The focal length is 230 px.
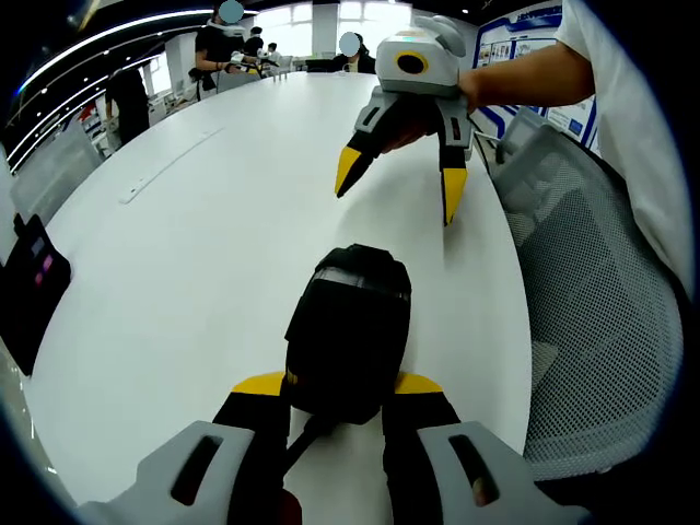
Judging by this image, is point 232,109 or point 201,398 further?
point 232,109

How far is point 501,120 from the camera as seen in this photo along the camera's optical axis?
1.785 meters

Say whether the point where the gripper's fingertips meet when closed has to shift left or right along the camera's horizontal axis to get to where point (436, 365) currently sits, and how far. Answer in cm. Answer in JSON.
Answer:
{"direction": "right", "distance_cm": 6.5}

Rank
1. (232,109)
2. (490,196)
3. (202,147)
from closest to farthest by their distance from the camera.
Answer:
(490,196)
(202,147)
(232,109)

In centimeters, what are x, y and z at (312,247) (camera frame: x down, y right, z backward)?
(-1.6, -2.8, -20.8)

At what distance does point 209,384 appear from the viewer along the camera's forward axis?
0.128 m

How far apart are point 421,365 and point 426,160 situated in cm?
31.9

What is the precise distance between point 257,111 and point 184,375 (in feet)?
2.149

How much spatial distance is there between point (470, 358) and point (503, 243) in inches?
6.15

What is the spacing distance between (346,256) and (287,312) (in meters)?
0.096

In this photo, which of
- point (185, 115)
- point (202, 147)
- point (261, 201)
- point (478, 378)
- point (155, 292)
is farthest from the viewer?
point (185, 115)

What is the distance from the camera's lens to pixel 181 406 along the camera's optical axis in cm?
11.4

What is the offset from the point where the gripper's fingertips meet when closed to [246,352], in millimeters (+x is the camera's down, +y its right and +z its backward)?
(3, -73, -31)

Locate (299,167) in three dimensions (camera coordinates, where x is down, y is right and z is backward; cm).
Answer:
(-13.5, -6.2, -29.6)

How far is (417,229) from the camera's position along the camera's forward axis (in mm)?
230

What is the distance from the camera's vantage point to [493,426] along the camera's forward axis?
0.379 ft

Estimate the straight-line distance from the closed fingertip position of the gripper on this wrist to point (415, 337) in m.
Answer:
0.068

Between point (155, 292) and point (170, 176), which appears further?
point (170, 176)

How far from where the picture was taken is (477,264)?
207 millimetres

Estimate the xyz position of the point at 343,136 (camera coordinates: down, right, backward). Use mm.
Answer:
(-237, 0, -377)

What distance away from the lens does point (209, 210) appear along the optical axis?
0.775 ft

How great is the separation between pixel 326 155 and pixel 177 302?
0.913 ft

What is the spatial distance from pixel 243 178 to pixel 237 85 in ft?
4.459

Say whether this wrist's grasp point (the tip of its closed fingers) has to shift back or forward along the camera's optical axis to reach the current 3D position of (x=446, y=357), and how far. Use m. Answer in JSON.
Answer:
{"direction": "forward", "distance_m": 0.036}

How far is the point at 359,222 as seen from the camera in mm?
231

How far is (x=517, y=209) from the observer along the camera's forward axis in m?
0.275

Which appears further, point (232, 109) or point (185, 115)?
point (185, 115)
